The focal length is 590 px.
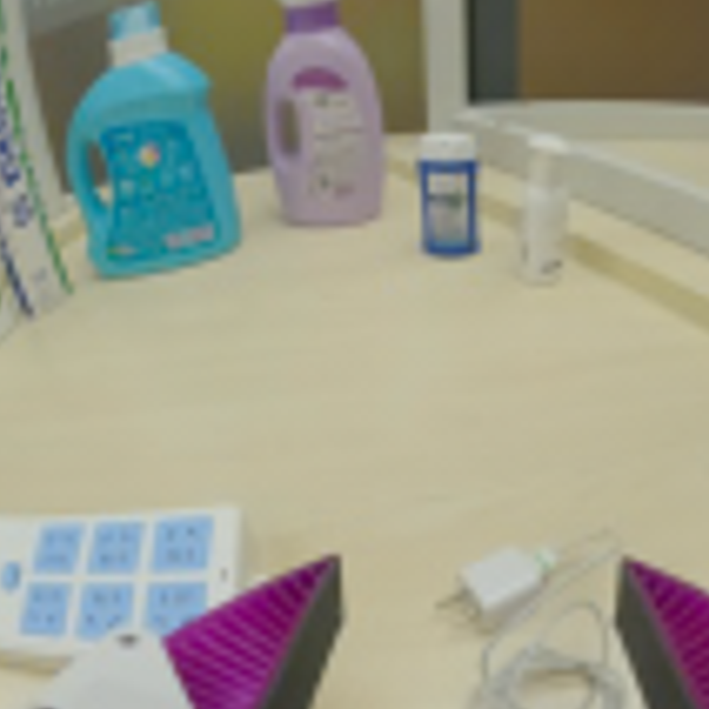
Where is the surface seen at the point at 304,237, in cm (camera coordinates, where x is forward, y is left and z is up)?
(62.3, 5.7, 12.5)

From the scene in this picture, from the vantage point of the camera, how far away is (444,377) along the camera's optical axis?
0.411 metres

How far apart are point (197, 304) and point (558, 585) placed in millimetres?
408

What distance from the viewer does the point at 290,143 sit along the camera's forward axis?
59.5 centimetres

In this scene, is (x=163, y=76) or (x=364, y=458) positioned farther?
(x=163, y=76)

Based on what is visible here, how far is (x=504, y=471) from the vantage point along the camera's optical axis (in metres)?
0.334

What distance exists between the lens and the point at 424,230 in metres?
0.535

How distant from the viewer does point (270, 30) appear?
2.613ft

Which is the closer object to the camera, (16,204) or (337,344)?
(337,344)

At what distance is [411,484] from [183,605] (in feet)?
0.493

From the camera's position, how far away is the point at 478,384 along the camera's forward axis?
0.400 m

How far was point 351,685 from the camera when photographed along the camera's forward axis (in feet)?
0.806

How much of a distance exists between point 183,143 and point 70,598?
1.395 feet

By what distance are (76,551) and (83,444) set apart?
0.132 m

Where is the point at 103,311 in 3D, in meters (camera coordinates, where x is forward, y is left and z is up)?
(0.565, 0.263, 0.043)

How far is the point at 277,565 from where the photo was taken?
12.12 inches

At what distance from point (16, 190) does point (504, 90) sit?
0.662 meters

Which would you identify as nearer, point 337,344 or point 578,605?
point 578,605

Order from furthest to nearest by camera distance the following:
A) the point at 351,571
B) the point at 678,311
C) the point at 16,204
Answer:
the point at 16,204, the point at 678,311, the point at 351,571

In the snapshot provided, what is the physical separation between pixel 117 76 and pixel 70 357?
0.270m

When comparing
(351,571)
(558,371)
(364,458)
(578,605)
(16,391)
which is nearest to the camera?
(578,605)

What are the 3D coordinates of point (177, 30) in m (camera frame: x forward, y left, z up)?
(0.788, 0.306, 0.496)

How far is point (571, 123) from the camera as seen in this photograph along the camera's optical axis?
2.319ft
